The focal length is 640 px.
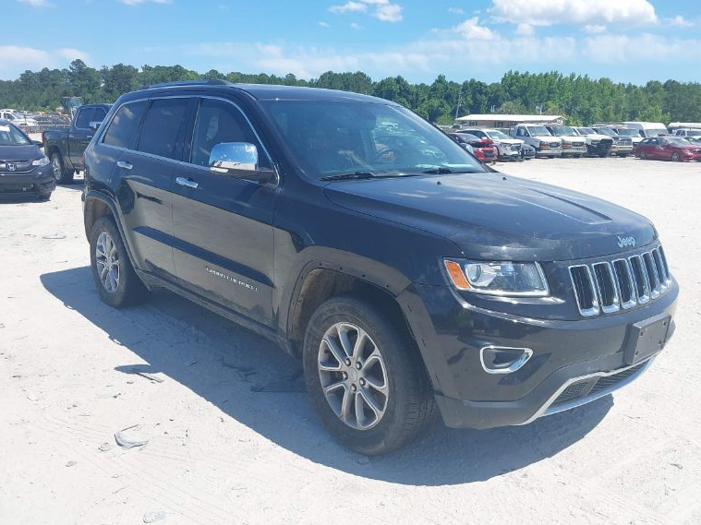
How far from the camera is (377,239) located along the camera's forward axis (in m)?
3.23

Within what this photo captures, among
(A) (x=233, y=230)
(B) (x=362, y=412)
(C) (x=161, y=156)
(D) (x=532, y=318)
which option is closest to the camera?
(D) (x=532, y=318)

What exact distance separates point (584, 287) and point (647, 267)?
2.17 ft

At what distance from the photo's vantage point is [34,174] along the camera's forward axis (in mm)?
12508

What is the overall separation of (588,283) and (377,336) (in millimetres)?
1057

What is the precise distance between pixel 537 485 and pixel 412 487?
25.0 inches

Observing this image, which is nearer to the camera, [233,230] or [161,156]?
[233,230]

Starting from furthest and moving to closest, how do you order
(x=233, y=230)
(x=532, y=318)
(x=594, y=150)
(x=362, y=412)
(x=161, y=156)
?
(x=594, y=150)
(x=161, y=156)
(x=233, y=230)
(x=362, y=412)
(x=532, y=318)

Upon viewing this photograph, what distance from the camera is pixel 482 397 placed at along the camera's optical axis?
2981 mm

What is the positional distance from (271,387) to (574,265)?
2228mm

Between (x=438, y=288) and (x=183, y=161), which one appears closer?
(x=438, y=288)

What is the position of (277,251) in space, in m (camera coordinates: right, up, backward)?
(-0.43, 0.07, -3.78)

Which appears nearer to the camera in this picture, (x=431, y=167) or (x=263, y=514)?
(x=263, y=514)

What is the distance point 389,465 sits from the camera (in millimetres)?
3429

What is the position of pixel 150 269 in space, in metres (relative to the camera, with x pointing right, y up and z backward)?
(-1.63, -0.06, -5.21)

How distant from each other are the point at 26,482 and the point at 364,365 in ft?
5.90

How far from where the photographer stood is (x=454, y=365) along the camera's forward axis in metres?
2.97

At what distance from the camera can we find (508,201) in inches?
141

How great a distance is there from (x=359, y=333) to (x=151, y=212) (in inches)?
96.5

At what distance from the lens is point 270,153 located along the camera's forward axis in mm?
3933

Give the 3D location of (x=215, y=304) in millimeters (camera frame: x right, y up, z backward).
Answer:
(-940, -296, -4465)

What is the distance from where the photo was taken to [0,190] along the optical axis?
40.3 ft

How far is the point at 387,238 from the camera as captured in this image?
3196mm
